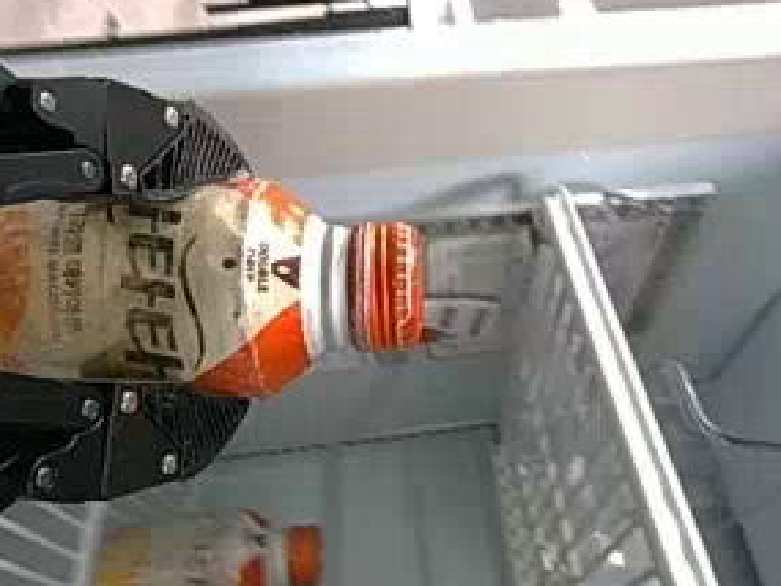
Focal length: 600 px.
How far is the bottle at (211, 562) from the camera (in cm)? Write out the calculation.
Real size: about 13.1 cm
Opposite edges: (97, 562), (321, 562)
Size in the image = 321 - 97 = 224 px
Distance = focal length * real size / size in the image = 600 * 13.1 / 224 = 35.1 cm
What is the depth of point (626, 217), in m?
0.333
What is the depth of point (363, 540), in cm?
52.4
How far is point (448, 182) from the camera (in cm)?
30.0
